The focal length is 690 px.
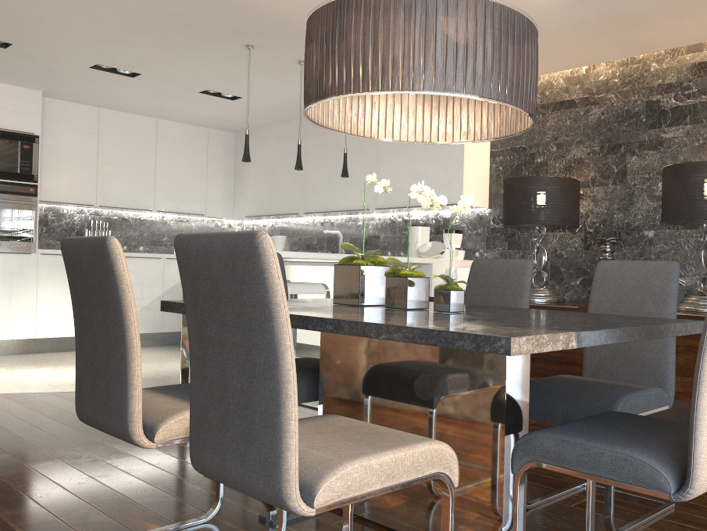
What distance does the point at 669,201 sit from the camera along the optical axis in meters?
4.16

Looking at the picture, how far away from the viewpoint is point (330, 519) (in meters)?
2.48

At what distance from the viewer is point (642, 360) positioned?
2603 mm

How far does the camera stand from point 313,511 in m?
1.40

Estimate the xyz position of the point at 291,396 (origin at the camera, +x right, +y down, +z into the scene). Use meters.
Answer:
(-0.12, 0.26, 1.38)

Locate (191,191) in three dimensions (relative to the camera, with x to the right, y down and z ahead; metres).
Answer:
(-1.84, -0.85, 8.25)

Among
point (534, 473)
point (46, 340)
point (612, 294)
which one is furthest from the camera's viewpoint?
point (46, 340)

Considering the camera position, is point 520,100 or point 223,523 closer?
point 520,100

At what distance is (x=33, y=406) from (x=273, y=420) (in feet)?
11.9

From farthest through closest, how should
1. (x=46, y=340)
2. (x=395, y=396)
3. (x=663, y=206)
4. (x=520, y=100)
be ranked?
(x=46, y=340) → (x=663, y=206) → (x=395, y=396) → (x=520, y=100)

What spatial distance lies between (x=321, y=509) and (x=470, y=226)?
4.92 m

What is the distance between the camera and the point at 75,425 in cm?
399

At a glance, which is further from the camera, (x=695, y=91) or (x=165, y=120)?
(x=165, y=120)

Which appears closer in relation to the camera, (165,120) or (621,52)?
(621,52)

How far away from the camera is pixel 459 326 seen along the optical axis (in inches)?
66.2

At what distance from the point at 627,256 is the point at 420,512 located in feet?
11.2

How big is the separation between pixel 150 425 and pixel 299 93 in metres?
4.93

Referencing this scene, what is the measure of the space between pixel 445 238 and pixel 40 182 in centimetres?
407

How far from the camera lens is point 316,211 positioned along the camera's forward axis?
7.33 meters

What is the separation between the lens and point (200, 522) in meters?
2.46

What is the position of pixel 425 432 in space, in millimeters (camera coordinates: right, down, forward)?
(234, 547, 2233)

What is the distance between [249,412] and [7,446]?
2.58m

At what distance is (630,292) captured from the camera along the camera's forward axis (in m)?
2.68
